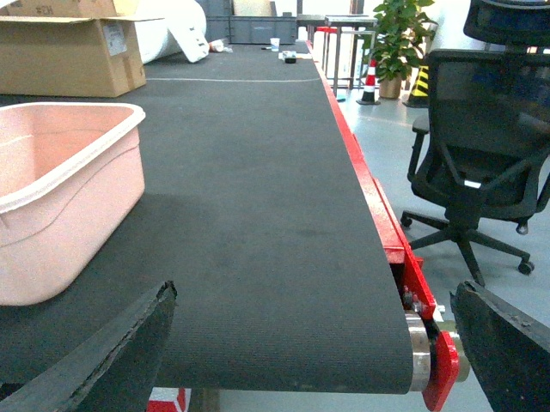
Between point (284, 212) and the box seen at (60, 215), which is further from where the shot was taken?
Point (284, 212) is further away.
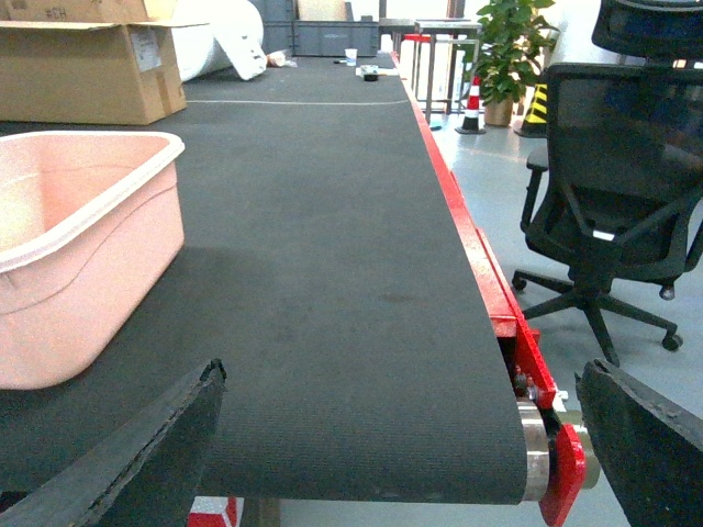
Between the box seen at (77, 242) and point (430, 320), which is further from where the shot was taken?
Point (430, 320) is further away.
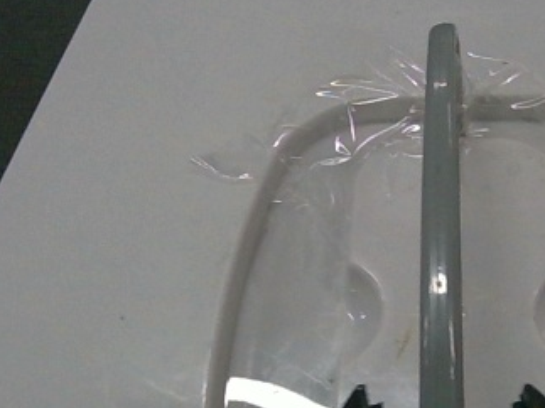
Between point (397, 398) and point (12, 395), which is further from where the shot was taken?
Point (12, 395) is further away.
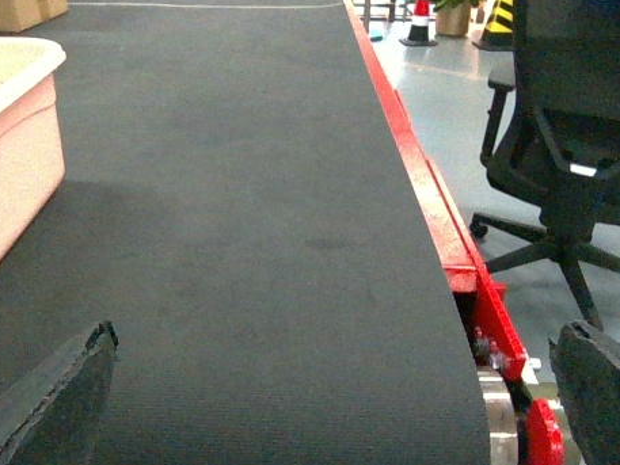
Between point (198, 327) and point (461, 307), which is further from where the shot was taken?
Point (461, 307) is further away.
